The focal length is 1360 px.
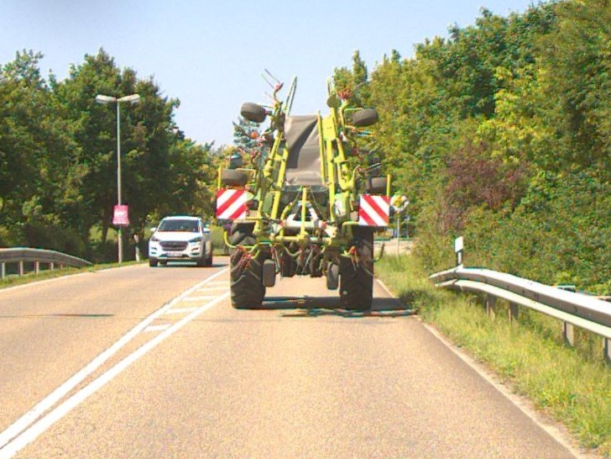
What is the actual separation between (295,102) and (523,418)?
38.4 feet

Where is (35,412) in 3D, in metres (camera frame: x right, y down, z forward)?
(-1.97, 1.27, 9.93)

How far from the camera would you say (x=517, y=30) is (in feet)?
160

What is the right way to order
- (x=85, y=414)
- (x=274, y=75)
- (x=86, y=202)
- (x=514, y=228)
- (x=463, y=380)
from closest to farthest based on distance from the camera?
(x=85, y=414), (x=463, y=380), (x=274, y=75), (x=514, y=228), (x=86, y=202)

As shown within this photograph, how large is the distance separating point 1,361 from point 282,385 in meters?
3.34

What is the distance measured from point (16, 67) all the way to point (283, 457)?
2173 inches

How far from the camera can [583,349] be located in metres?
13.0

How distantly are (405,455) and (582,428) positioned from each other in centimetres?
148

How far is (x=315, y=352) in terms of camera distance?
14.7m

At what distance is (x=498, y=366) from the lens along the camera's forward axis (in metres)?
13.0

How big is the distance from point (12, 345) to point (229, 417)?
603 cm

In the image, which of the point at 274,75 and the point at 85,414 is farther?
the point at 274,75

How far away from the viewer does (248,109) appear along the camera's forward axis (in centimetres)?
2018

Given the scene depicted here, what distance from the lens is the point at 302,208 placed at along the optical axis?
20568mm

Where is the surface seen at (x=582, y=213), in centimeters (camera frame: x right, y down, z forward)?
(434, -23, 2122)

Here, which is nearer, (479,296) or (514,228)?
(479,296)

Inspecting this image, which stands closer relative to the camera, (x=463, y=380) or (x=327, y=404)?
(x=327, y=404)

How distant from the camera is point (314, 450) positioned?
27.6 ft

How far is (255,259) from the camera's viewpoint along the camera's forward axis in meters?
20.1

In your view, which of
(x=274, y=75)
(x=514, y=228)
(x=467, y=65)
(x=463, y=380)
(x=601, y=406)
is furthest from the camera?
(x=467, y=65)

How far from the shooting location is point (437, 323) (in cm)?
1884

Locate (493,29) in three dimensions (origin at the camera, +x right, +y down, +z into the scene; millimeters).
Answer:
(6820, -6911, 49175)

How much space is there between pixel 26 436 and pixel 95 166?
6227 centimetres
